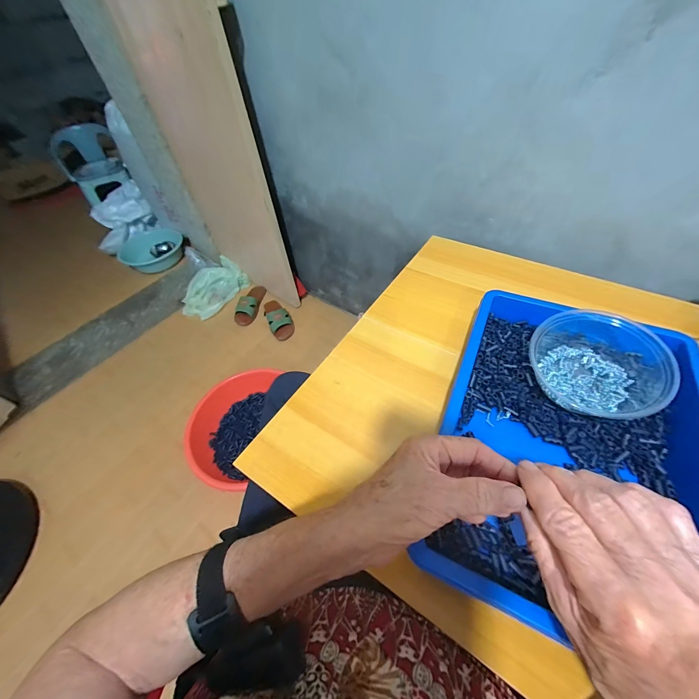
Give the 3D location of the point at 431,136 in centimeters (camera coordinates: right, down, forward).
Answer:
(16.1, -41.5, 59.0)

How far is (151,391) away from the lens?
1.01 m

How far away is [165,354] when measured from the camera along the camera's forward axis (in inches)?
42.09

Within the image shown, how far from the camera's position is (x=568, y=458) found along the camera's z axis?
1.120 feet

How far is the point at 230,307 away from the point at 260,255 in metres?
0.25

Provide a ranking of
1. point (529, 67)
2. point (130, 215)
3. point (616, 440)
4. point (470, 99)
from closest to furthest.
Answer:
point (616, 440) < point (529, 67) < point (470, 99) < point (130, 215)

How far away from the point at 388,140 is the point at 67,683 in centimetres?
83.3

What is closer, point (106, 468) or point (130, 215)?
point (106, 468)

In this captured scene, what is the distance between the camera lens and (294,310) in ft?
4.08

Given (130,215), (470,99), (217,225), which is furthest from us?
(130,215)

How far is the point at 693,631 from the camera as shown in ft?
0.44

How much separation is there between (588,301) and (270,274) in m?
1.02

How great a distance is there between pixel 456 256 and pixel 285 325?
0.72 metres

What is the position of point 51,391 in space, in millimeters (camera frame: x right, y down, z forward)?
(-1069, 149, 1083)

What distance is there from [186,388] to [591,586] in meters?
1.13

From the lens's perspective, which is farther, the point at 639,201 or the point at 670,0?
the point at 639,201

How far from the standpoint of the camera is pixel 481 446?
0.751ft

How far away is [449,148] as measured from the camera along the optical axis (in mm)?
588

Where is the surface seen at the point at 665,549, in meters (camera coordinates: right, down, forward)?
(0.166, 0.105, 0.159)

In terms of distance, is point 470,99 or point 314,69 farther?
point 314,69

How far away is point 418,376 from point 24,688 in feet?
1.41

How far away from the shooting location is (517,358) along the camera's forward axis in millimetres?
413

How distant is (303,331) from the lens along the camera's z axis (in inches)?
46.72
